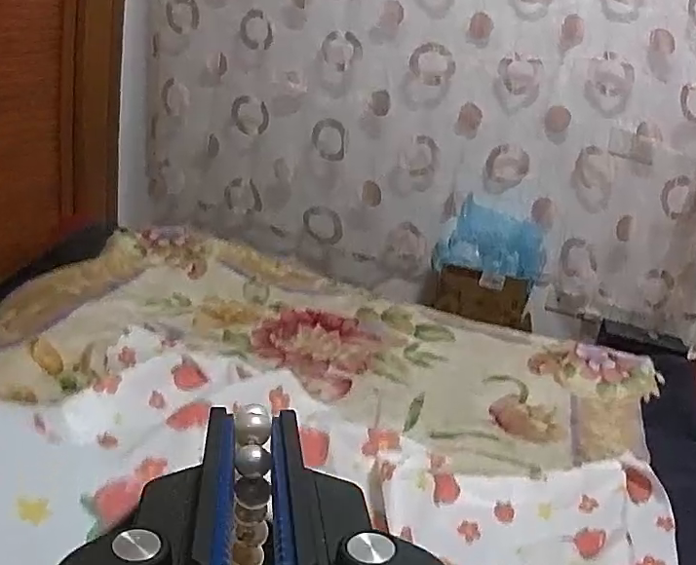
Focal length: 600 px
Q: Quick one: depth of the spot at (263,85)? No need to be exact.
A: About 83 in.
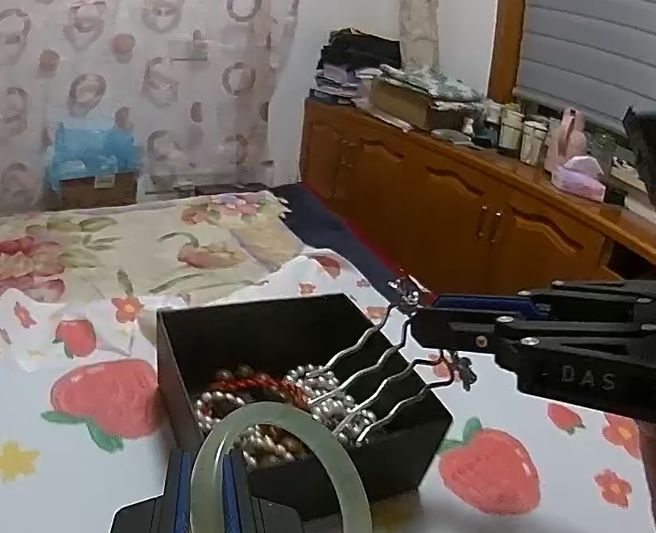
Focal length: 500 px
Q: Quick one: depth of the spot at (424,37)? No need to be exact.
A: About 79 in.
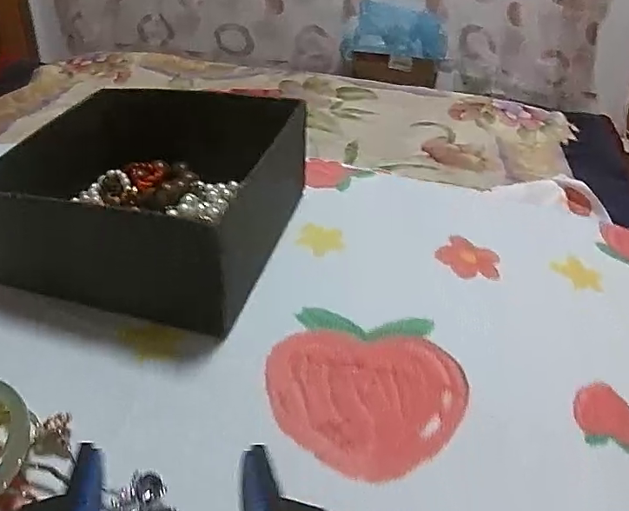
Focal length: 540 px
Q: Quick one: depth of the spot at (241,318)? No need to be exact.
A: About 9 in.
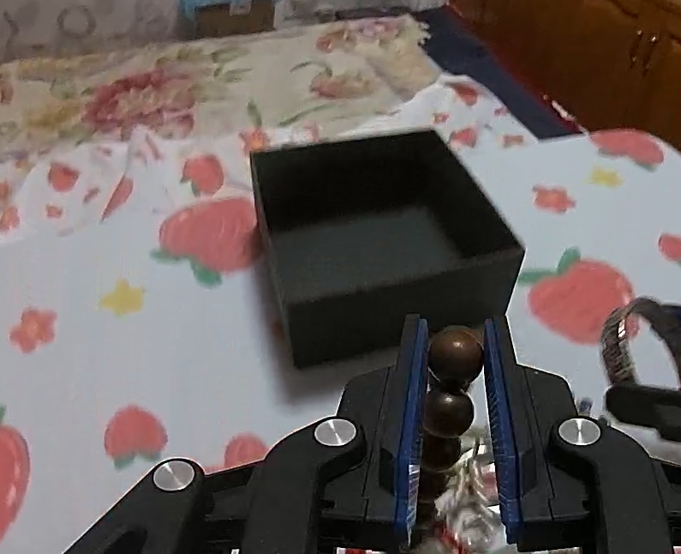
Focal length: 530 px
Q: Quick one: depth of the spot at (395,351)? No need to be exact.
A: About 11 in.
